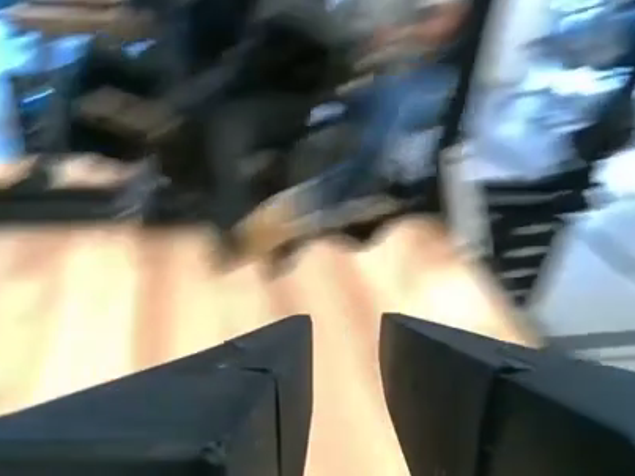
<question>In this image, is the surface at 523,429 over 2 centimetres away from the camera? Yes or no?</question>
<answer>Yes.</answer>
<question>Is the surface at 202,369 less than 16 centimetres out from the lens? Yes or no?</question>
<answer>Yes.</answer>
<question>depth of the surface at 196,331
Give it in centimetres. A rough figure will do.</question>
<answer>49</answer>
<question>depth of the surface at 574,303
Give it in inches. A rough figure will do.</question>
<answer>79</answer>
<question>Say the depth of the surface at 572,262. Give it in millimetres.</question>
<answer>2254</answer>
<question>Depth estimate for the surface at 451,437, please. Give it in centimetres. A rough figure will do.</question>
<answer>8</answer>
